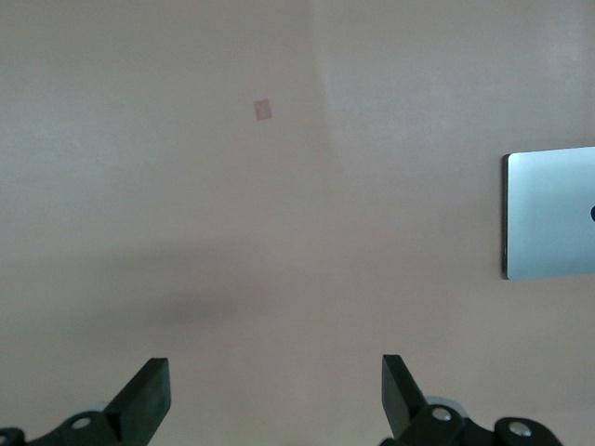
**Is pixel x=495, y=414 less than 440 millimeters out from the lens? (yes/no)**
no

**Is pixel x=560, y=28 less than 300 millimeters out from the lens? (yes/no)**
no

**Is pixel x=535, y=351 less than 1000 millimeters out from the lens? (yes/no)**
yes

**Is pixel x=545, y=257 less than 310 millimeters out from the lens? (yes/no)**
no

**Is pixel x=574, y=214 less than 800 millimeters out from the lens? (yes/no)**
yes

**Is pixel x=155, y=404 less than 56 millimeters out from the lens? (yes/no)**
no

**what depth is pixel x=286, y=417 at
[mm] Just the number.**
637

